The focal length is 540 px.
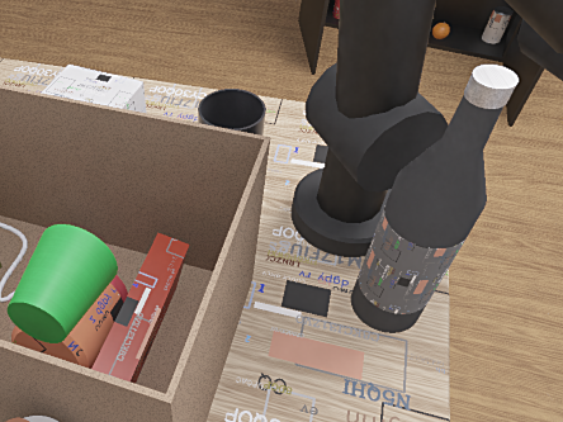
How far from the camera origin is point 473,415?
1304mm

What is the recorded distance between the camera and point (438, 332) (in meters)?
0.637

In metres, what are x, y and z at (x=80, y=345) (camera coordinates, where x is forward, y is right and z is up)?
(0.452, -0.177, -0.120)

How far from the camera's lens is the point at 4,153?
0.579 m

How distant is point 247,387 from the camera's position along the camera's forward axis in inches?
22.09

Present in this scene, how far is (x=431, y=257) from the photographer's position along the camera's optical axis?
529 millimetres

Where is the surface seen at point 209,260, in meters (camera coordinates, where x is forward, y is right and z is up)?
(0.637, -0.085, -0.059)

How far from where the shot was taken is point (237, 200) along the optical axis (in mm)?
554

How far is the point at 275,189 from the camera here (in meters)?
0.762

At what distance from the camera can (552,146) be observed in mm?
1983

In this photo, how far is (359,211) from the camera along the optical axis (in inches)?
26.44

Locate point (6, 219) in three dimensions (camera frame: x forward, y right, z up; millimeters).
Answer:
(668, -364, -10)
